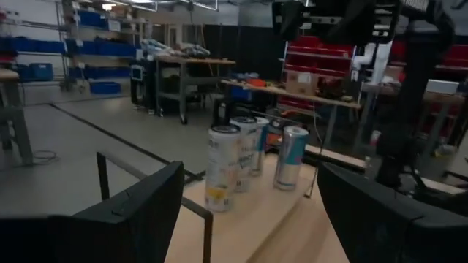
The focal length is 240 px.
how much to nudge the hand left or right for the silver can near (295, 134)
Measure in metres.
Right by 0.111 m
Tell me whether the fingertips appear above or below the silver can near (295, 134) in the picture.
Below
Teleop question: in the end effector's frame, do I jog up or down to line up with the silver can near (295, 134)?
Down
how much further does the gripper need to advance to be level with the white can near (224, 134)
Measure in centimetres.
26.6 cm
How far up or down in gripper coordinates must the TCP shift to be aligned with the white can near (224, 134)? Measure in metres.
Down by 0.078 m
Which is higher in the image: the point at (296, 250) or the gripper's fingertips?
The gripper's fingertips
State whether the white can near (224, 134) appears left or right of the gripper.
Left
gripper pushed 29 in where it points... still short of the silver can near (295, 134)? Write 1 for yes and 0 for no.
0
